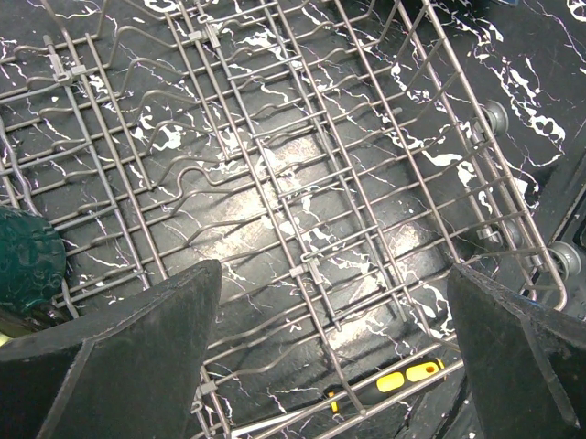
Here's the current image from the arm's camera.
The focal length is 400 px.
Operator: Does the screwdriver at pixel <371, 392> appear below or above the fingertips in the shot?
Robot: The screwdriver at pixel <371, 392> appears below the fingertips in the shot.
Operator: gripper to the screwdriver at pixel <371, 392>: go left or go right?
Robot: Hmm, right.
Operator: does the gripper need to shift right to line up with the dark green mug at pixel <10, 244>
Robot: No
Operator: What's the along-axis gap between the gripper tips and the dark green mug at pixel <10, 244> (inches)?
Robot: Approx. 2.4 in.
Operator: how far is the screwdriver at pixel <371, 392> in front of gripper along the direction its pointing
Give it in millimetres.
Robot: 19 mm from the fingertips.
